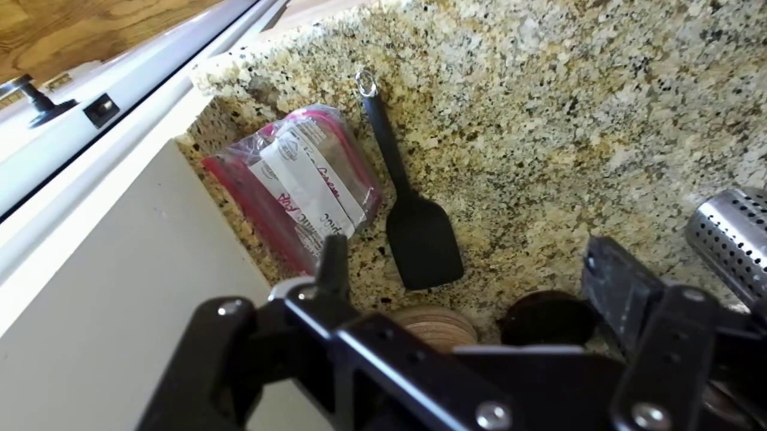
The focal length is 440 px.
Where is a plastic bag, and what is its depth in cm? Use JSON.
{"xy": [294, 172], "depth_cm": 49.4}
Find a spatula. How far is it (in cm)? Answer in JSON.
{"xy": [419, 229], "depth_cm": 63.3}
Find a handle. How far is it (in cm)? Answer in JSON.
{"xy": [374, 105], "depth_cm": 52.1}
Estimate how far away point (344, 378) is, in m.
0.10
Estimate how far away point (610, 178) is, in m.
0.61
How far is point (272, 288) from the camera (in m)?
0.56
